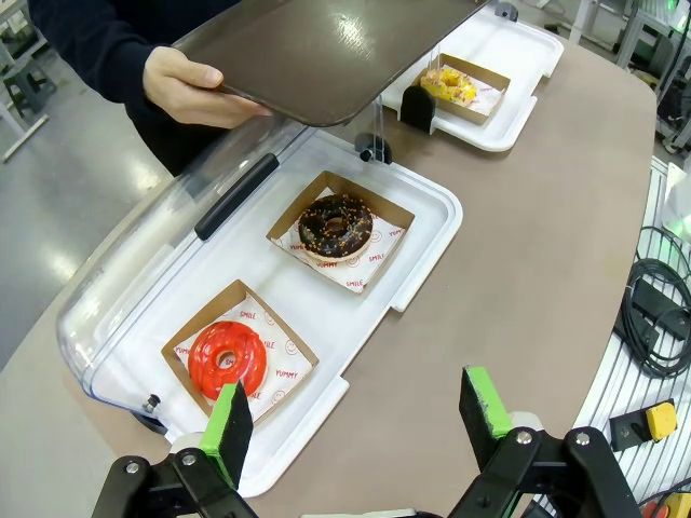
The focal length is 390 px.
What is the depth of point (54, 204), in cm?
179.9
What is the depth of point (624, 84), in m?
0.656
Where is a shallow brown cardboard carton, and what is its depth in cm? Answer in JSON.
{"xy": [235, 291], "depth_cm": 45.5}
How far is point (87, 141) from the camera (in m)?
2.008
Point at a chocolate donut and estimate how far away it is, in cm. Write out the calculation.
Pixel: (335, 227)
Endpoints: (298, 228), (371, 228)
Size in the image = 371 - 298 = 73 px
Actual size: about 9.1 cm
Depth = focal length * actual size / size in the image = 390 * 9.1 / 73 = 48.6 cm
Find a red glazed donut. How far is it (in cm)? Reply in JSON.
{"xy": [221, 339], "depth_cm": 41.9}
